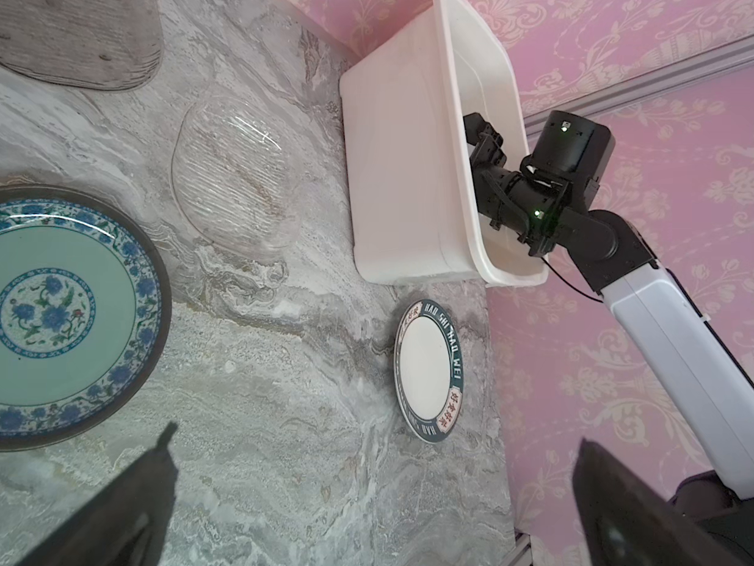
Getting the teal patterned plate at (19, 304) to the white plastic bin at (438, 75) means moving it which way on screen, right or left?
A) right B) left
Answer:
A
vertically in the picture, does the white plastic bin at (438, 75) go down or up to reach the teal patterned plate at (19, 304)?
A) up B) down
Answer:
B
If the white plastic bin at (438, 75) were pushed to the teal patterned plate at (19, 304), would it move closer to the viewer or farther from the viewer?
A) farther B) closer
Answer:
B
